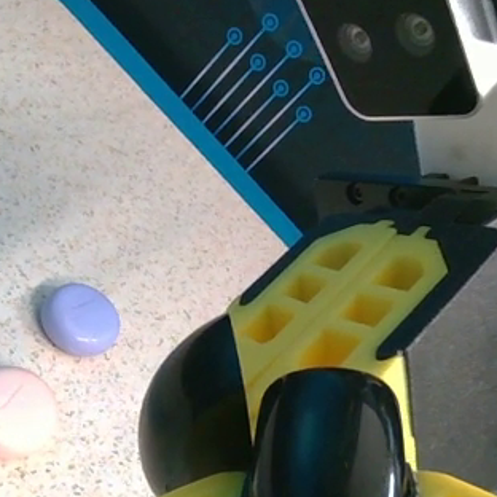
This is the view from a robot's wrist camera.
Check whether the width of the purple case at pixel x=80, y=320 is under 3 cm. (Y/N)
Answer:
N.
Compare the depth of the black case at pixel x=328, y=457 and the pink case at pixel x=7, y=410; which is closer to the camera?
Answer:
black case
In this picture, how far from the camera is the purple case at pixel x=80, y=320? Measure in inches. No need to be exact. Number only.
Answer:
15
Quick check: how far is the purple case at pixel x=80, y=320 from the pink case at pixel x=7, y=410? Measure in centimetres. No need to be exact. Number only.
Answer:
8
